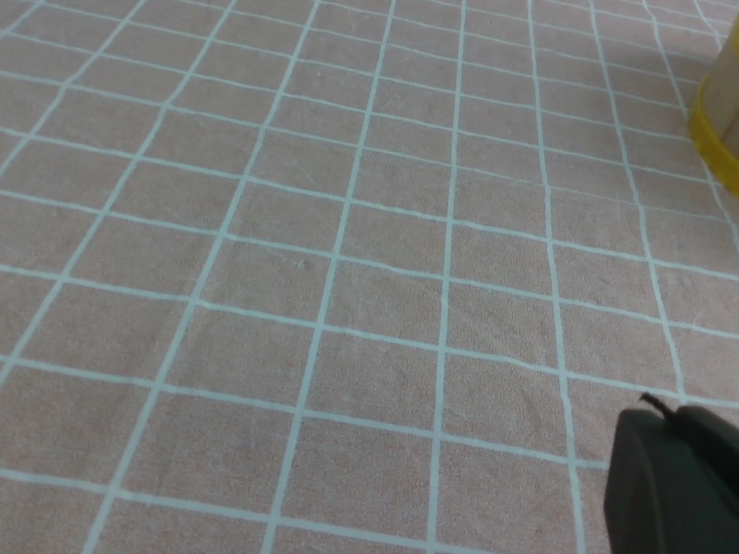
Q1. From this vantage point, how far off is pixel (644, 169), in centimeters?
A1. 40 centimeters.

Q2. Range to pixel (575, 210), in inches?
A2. 14 inches.

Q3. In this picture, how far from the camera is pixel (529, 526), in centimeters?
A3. 23 centimeters.

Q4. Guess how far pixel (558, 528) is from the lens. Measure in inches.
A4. 9 inches.

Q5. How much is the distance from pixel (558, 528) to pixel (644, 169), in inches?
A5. 10 inches.

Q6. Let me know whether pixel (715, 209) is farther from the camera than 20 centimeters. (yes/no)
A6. Yes.

